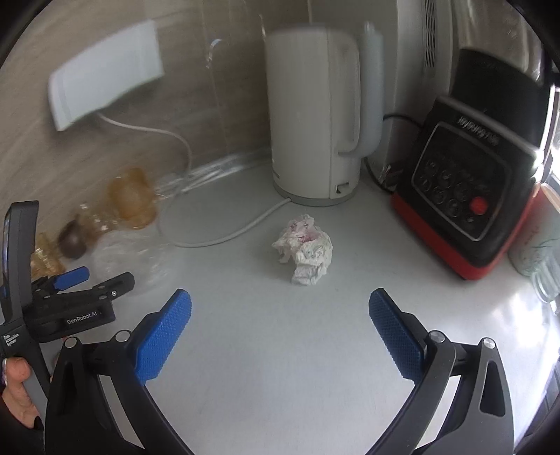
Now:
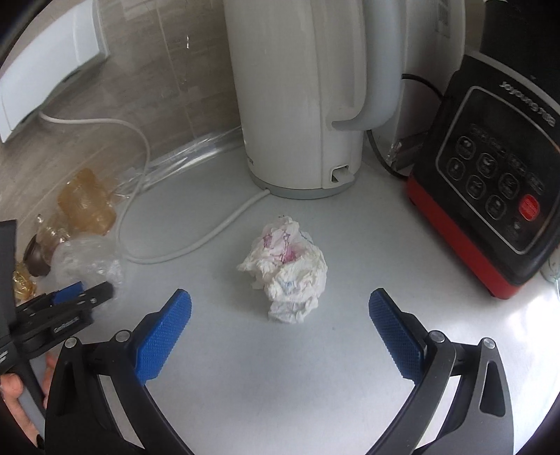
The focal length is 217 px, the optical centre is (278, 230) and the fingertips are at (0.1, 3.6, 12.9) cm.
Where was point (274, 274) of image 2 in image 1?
[299, 247]
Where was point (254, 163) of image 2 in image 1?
[280, 177]
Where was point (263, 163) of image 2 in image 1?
[286, 177]
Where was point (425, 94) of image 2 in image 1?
[408, 129]
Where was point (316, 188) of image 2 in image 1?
[325, 198]
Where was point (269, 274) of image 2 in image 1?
[295, 247]
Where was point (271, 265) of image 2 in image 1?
[296, 242]
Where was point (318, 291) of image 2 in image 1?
[326, 261]
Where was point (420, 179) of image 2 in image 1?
[401, 192]
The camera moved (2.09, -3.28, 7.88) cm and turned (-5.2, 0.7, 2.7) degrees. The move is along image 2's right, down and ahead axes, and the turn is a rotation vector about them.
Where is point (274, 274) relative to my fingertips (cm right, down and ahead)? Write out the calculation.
Same point in image 1: (299, 247)
Lens distortion: small
With the camera's turn undone = (299, 247) rotated by (5.2, -0.7, -2.7) degrees = (297, 226)
Shift in y = 226 − 274 = -48 px
Pixels from centre = 226 − 230 = -4 px
Depth = (focal length × move down − pixels from centre × move ahead) ÷ shift = (217 × (-3.28) − (-4) × 7.88) ÷ (-48) = (-711.76 − (-31.52)) ÷ (-48) = -680.24 ÷ (-48) = 14.2 cm
Right of the camera = (x − centre x) × depth ÷ focal length = (274 − 278) × 14.2 ÷ 217 = -0.3 cm
Down from the camera = (y − centre y) × depth ÷ focal length = (274 − 230) × 14.2 ÷ 217 = 2.9 cm
Offset = (right, down, depth) − fingertips = (-0.3, 2.9, 14.2) − (0.1, 3.6, 12.9) = (-0.4, -0.7, 1.3) cm
If I closed now, would that point be between the fingertips? maybe
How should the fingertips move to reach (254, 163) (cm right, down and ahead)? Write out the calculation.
Same point in image 1: (280, 177)
Lens distortion: small
With the camera's turn undone = (280, 177) rotated by (5.2, -0.7, -2.7) degrees = (274, 156)
Shift in x = 274 − 254 = 20 px
Pixels from centre = 274 − 278 = -4 px
Depth = (focal length × move right − pixels from centre × move ahead) ÷ shift = (217 × 2.09 − (-4) × 7.88) ÷ 20 = (453.53 − (-31.52)) ÷ 20 = 485.05 ÷ 20 = 24.3 cm
Right of the camera ≈ -2.8 cm
Down from the camera ≈ -7.8 cm
Offset = (right, down, depth) − fingertips = (-2.8, -7.8, 24.3) − (0.1, 3.6, 12.9) = (-2.9, -11.4, 11.4) cm
If I closed now, would that point be between the fingertips? no
